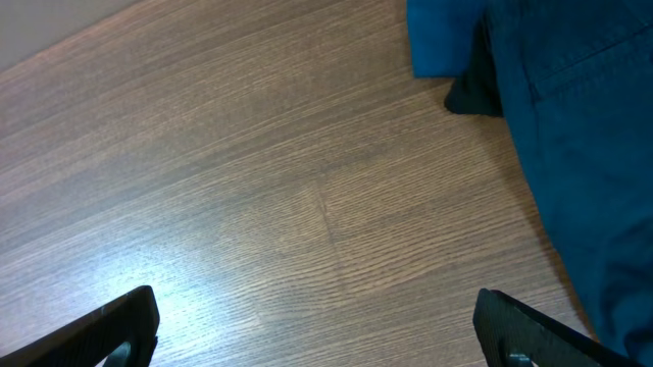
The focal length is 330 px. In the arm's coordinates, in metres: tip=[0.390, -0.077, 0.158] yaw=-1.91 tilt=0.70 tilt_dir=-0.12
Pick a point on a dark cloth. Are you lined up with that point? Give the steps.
Dark cloth: pixel (572, 45)
Spot straight below the gripper: (363, 282)
Error right in the picture ≈ 0.150 m
Error up in the picture ≈ 0.158 m
Picture right, in the arm's axes = (cos(yaw), sin(yaw)) = (cos(-1.91), sin(-1.91)) = (-0.333, -0.943)
Picture up, in the arm's axes = (-sin(yaw), cos(yaw)) = (0.943, -0.333)
Move = error right × picture right + error up × picture up = 0.150 × (-0.333, -0.943) + 0.158 × (0.943, -0.333) = (0.099, -0.194) m
Goal = tip + move = (0.390, -0.077) + (0.099, -0.194) = (0.489, -0.271) m
Length of the move = √(0.099² + (-0.194)²) = 0.218 m
Lined up (within 0.02 m)? 0.218 ≥ 0.02, so no
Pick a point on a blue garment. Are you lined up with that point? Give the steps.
Blue garment: pixel (443, 19)
Spot straight below the gripper: (363, 282)
Error right in the picture ≈ 0.076 m
Error up in the picture ≈ 0.215 m
Picture right, in the arm's axes = (cos(yaw), sin(yaw)) = (cos(-1.91), sin(-1.91)) = (-0.333, -0.943)
Picture up, in the arm's axes = (-sin(yaw), cos(yaw)) = (0.943, -0.333)
Move = error right × picture right + error up × picture up = 0.076 × (-0.333, -0.943) + 0.215 × (0.943, -0.333) = (0.177, -0.143) m
Goal = tip + move = (0.390, -0.077) + (0.177, -0.143) = (0.567, -0.220) m
Length of the move = √(0.177² + (-0.143)²) = 0.228 m
Lined up (within 0.02 m)? 0.228 ≥ 0.02, so no
